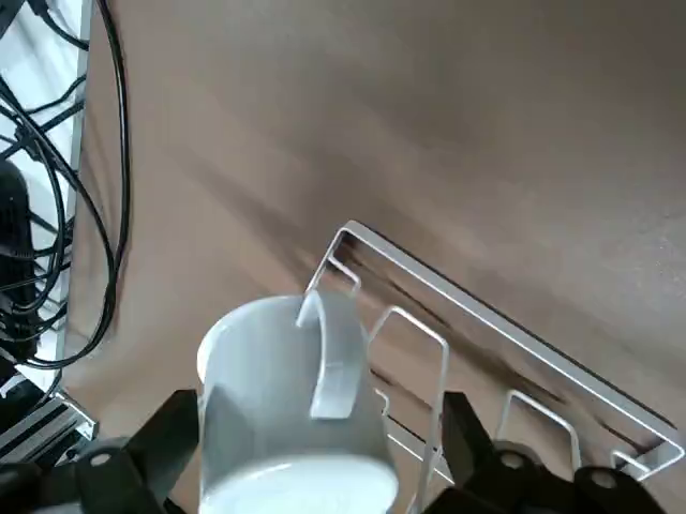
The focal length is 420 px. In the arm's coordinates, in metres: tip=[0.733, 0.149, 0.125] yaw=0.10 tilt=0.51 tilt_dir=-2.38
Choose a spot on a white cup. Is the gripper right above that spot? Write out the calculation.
White cup: pixel (296, 411)
Where the gripper would land: (322, 397)
Offset right in the picture ≈ 0.006 m, after correcting for the viewing angle (in raw pixels, the point is left of the landing spot)
Offset up in the picture ≈ 0.020 m, after correcting for the viewing angle (in raw pixels, the point is below the landing spot)
Picture right, in the arm's axes = (cos(yaw), sin(yaw)) = (cos(0.10), sin(0.10)) = (0.995, 0.100)
Picture up, in the arm's axes = (-sin(yaw), cos(yaw)) = (-0.100, 0.995)
Move = offset right × picture right + offset up × picture up = 0.006 × (0.995, 0.100) + 0.020 × (-0.100, 0.995) = (0.004, 0.021) m
New position = tip + move = (0.733, 0.149) + (0.004, 0.021) = (0.737, 0.170) m
Distance to move = √(0.004² + 0.021²) = 0.021 m
Lined up (within 0.02 m)? 0.021 ≥ 0.02, so no
